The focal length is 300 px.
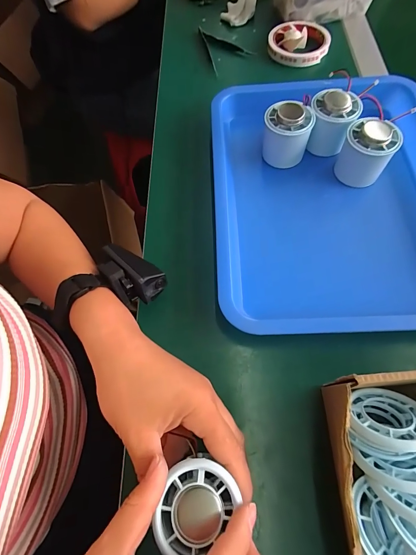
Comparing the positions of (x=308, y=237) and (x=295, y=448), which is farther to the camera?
(x=308, y=237)

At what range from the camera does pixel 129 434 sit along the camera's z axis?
0.677 feet

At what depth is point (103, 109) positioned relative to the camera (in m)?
1.095

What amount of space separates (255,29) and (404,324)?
53.2 cm

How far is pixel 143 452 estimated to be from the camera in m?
0.203

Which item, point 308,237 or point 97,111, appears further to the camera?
point 97,111

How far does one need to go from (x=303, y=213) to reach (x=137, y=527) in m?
0.360

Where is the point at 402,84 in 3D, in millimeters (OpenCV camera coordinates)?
(238, -236, 364)

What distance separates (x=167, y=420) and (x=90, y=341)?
0.263ft

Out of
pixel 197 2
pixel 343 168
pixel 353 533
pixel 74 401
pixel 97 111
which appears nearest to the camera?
pixel 353 533

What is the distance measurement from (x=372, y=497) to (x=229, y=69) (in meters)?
0.555

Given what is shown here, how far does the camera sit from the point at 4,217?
0.306 meters

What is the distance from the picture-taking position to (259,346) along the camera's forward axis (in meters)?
0.294

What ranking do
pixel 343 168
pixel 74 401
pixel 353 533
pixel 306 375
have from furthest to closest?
pixel 343 168 > pixel 74 401 > pixel 306 375 > pixel 353 533

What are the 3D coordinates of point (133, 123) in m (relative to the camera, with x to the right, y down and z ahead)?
(-0.293, -0.605, 1.162)

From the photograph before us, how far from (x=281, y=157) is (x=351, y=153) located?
79 mm

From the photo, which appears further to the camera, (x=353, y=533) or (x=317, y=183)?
(x=317, y=183)

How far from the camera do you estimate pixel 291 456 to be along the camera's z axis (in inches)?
9.64

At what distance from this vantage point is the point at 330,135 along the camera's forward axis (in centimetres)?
34.7

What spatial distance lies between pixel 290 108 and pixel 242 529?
37.6 cm

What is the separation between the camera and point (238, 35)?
1.626ft

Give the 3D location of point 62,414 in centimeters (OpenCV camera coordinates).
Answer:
(-14.2, 13.4, 29.0)

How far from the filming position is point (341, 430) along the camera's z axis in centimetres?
19.8
